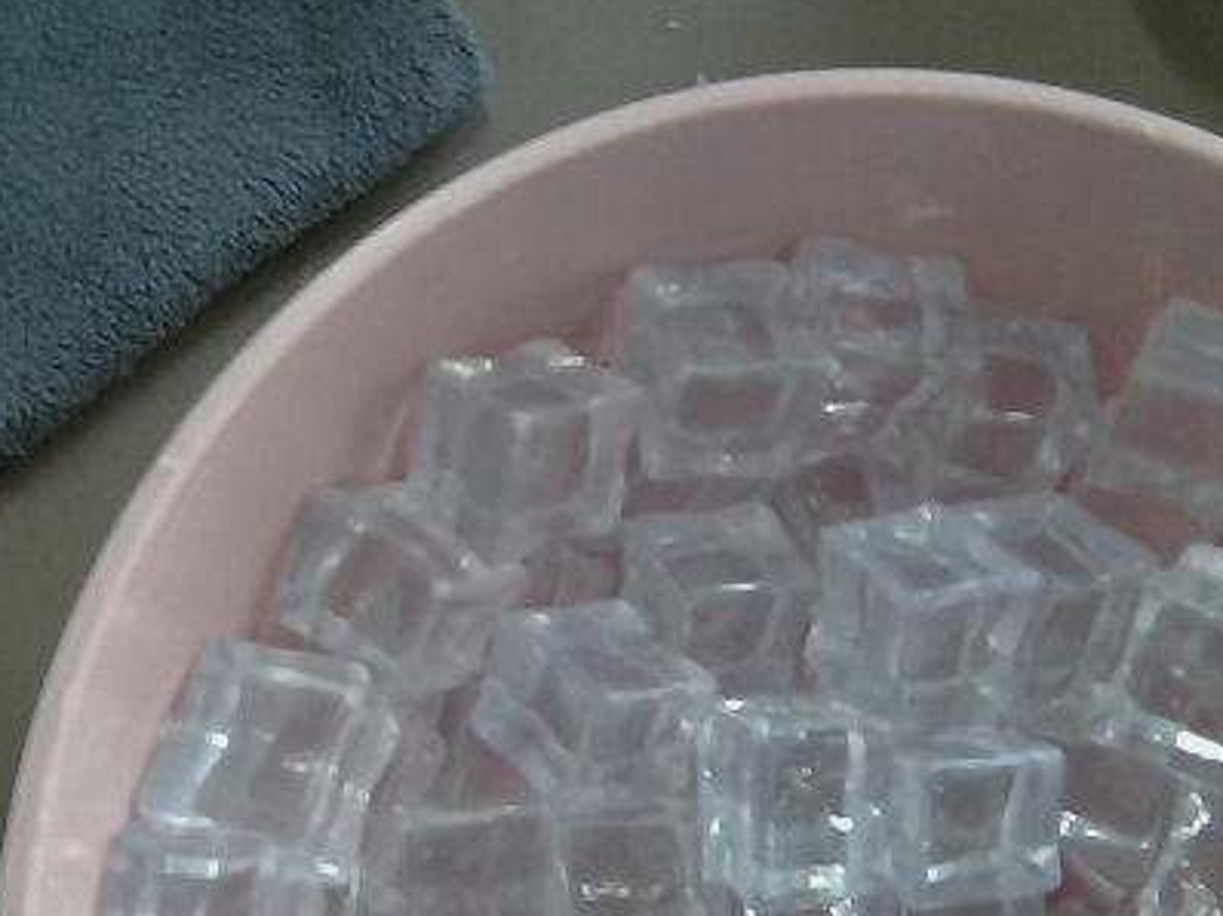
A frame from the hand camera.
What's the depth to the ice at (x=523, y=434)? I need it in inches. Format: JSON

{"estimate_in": 7.2}

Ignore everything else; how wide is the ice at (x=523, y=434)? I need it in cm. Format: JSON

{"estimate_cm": 2.8}

